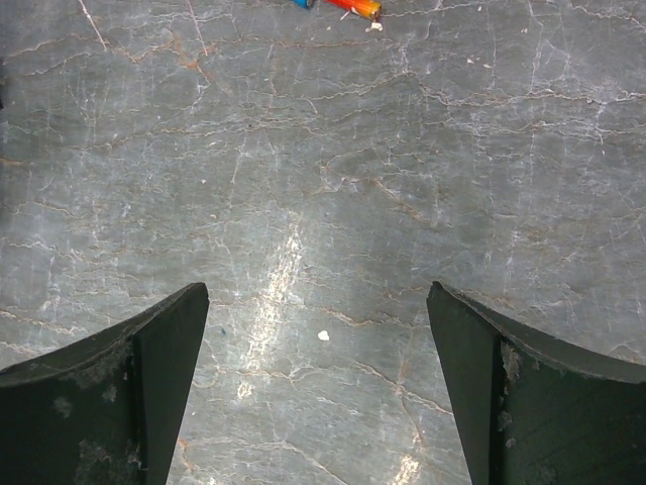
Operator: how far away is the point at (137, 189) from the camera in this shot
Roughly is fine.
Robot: 12 inches
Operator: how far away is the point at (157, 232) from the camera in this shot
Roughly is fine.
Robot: 11 inches
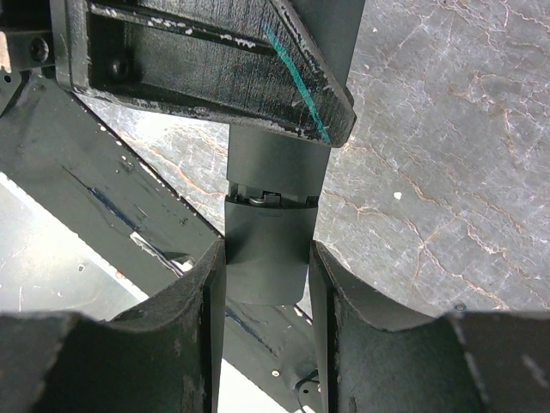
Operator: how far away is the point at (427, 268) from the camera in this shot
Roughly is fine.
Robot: 13 inches
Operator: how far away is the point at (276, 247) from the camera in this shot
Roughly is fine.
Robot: 5 inches
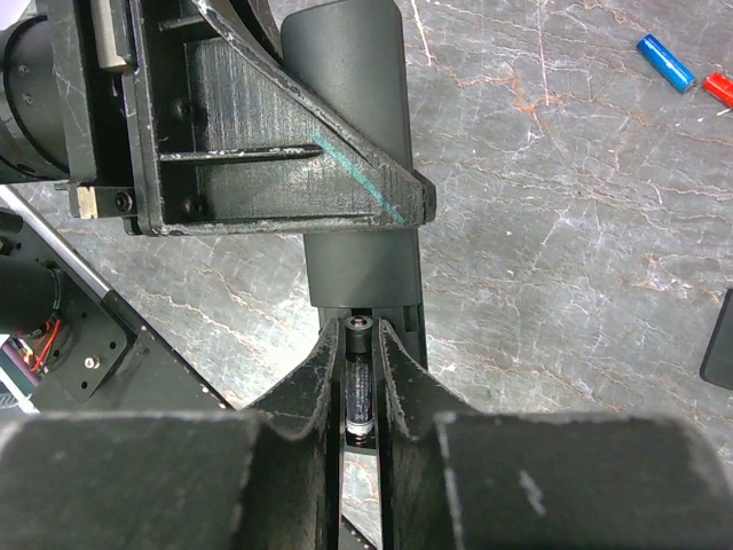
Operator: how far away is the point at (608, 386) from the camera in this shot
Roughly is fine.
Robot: 11 inches
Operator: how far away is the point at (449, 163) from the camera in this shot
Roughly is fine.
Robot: 12 inches
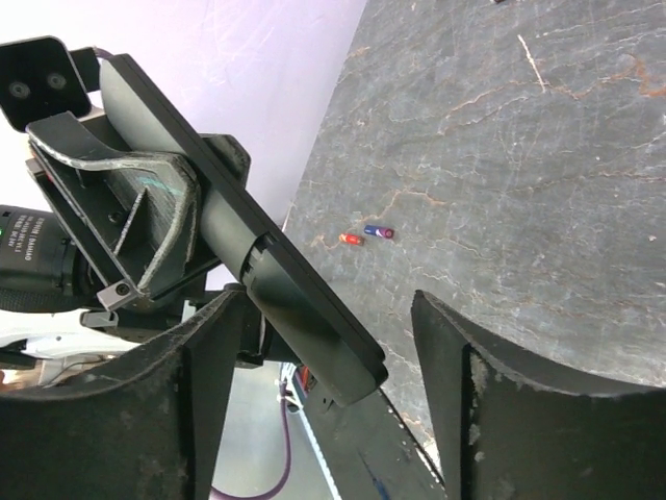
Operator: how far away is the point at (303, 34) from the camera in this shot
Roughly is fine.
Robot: 25 inches
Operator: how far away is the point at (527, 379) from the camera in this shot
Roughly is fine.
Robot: 3 inches
